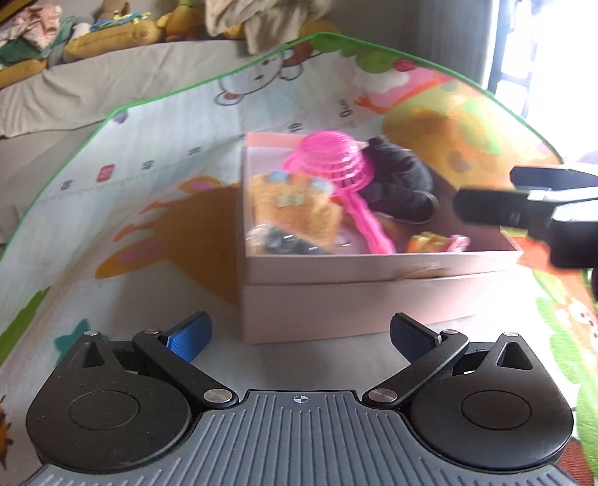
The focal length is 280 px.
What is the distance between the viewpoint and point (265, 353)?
162mm

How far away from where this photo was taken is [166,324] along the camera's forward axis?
16.0 centimetres

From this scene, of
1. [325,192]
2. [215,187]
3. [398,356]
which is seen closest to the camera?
[398,356]

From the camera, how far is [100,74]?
70.4 centimetres

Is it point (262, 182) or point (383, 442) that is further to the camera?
point (262, 182)

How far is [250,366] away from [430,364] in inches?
4.45

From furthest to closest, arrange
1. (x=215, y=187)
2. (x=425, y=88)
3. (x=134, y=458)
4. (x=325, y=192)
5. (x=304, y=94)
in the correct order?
(x=304, y=94) > (x=425, y=88) > (x=215, y=187) > (x=325, y=192) > (x=134, y=458)

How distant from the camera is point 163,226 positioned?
236mm

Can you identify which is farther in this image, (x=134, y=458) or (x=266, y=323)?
(x=266, y=323)

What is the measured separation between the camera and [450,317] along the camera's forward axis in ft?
0.62

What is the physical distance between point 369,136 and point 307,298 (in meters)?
0.39

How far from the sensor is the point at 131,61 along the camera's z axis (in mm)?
710

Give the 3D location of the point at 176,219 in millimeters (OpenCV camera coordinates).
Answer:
(-116, -25, 246)

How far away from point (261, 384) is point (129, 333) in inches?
3.52

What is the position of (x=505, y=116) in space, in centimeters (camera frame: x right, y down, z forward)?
(33.5, -21.1, 32.9)

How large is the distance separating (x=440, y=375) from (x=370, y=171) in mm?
192

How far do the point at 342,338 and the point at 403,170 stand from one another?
14.7 centimetres

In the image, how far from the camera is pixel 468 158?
0.35 m

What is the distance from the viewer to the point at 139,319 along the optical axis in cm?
15.8

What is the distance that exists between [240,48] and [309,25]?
240mm

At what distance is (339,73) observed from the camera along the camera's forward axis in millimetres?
470

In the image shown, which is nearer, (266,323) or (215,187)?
(266,323)

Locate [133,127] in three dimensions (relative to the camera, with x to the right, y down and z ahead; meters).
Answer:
(-0.387, -0.275, 0.525)
